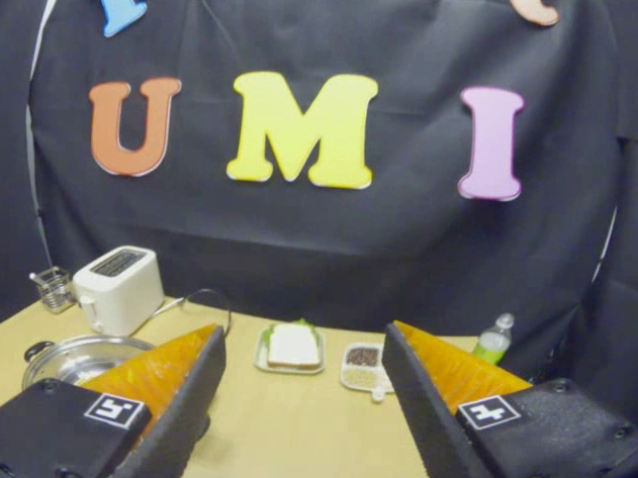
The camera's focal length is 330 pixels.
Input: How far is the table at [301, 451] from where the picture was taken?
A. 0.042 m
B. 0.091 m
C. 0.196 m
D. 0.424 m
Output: D. 0.424 m
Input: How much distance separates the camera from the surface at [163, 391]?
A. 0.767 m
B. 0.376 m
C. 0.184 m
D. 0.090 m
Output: D. 0.090 m
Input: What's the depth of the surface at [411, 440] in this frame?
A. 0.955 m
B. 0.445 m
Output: B. 0.445 m
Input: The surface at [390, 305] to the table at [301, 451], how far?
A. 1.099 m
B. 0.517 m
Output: B. 0.517 m
